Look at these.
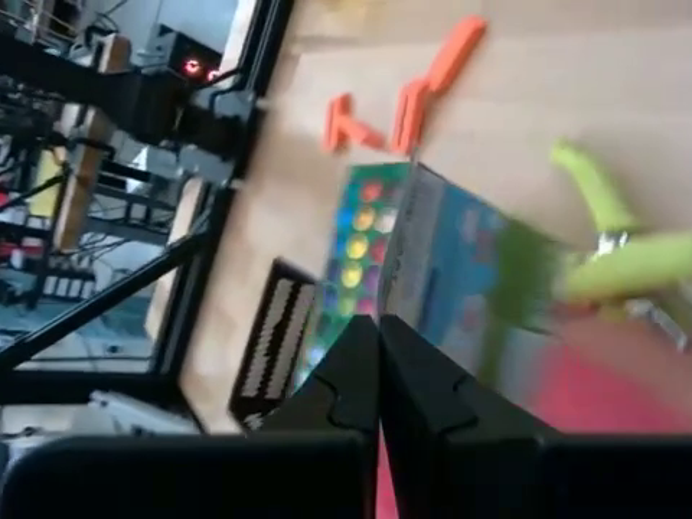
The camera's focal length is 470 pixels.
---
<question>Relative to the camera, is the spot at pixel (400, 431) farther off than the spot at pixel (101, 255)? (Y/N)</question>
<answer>N</answer>
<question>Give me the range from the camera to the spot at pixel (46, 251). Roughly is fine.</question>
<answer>About 177 cm from the camera.</answer>
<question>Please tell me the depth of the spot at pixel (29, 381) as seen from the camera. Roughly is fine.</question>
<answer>Depth: 55 cm.</answer>
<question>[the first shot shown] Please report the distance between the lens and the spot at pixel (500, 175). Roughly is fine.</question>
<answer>The spot at pixel (500, 175) sits about 32 cm away.</answer>
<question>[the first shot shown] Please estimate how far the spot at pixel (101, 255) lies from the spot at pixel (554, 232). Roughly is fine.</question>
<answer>198 cm</answer>
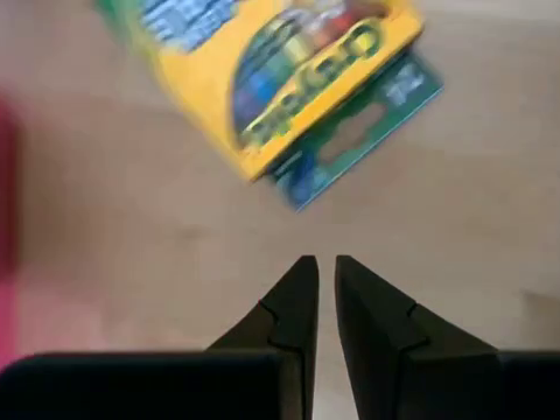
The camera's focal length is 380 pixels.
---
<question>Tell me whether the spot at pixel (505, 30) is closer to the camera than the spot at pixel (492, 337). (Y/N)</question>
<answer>Y</answer>
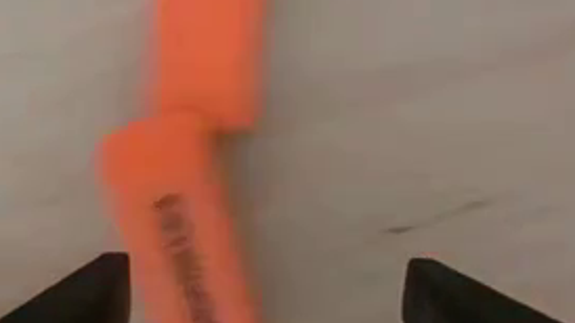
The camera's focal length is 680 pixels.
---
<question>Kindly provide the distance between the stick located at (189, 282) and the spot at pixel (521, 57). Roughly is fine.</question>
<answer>That's roughly 8 cm.</answer>
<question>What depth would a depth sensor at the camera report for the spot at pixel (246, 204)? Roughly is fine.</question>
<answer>I'd say 15 cm.</answer>
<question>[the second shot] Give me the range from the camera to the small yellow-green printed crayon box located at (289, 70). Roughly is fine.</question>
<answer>That's 12 cm.</answer>
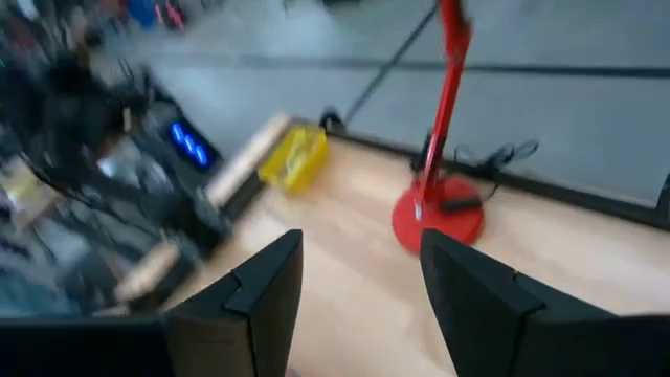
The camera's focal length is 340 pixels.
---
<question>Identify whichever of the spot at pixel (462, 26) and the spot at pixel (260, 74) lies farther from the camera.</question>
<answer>I think the spot at pixel (260, 74).</answer>
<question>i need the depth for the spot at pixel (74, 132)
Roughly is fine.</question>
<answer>40 cm.</answer>
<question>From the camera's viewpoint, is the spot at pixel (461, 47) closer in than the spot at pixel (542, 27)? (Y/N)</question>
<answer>Y</answer>
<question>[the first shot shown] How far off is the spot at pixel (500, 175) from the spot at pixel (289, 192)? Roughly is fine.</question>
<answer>About 26 cm.</answer>
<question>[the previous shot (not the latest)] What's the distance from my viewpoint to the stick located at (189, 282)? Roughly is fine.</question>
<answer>I'd estimate 13 cm.</answer>
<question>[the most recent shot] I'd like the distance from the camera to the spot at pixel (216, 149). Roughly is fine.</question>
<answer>286 cm from the camera.</answer>
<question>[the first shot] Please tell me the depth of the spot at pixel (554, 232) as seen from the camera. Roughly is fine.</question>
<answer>Looks like 29 cm.</answer>
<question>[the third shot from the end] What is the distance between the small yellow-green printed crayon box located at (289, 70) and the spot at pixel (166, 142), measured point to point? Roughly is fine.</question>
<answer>roughly 7 cm</answer>
